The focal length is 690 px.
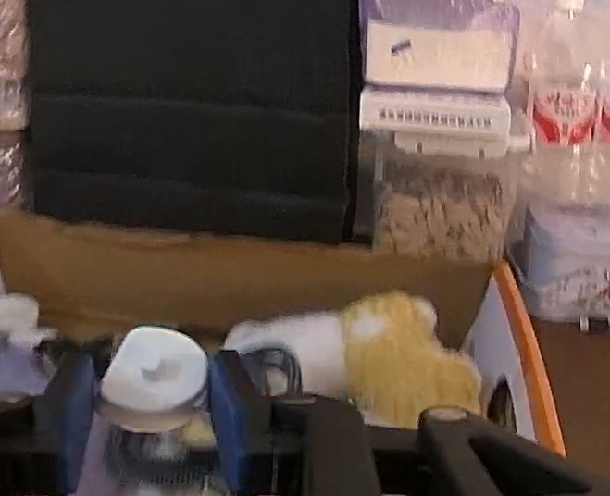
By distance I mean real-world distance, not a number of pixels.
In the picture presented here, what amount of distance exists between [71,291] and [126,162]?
0.436 feet

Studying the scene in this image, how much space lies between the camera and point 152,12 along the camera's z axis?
476mm

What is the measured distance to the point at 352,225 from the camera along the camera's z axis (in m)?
0.521

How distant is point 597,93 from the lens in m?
0.513

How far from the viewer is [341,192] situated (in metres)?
0.497

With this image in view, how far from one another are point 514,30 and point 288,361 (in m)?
0.269

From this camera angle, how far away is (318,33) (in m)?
0.455

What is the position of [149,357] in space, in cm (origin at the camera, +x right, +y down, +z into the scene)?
(-3.0, 2.2, 13.2)

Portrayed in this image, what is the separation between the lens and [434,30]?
42.6 cm

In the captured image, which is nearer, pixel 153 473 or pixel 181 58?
pixel 153 473

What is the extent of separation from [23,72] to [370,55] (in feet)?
0.946

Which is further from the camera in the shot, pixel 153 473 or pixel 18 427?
pixel 153 473

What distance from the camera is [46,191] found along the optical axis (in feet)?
1.789

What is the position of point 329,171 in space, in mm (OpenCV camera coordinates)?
(18, -54, 492)

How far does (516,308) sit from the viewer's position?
1.105 ft

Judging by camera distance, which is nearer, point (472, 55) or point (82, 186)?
point (472, 55)

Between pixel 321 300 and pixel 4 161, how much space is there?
1.063 feet

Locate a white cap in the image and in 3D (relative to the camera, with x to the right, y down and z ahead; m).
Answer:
[155, 371], at (-0.028, 0.024, 0.129)
